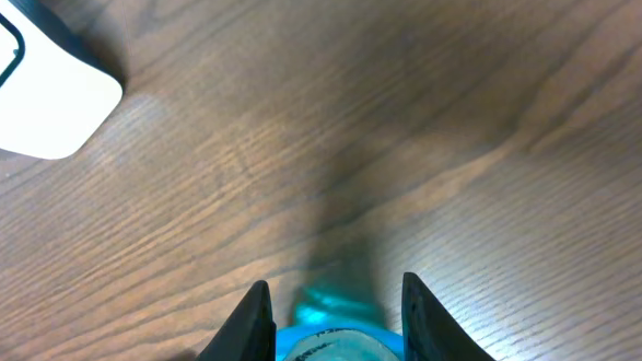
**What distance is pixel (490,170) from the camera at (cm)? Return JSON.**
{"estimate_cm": 21.9}

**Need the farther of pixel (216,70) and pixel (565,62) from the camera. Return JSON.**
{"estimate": "pixel (216,70)"}

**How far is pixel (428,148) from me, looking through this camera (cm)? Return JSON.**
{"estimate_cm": 23.0}

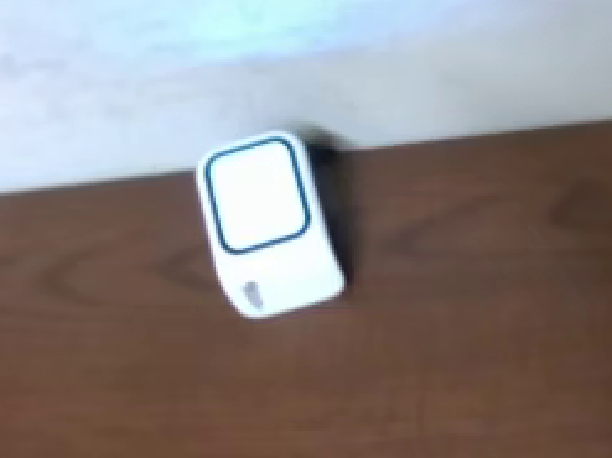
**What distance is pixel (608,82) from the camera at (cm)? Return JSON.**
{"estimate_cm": 62.5}

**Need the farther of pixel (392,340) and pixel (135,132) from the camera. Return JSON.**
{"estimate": "pixel (135,132)"}

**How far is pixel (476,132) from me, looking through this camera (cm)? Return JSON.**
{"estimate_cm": 69.2}

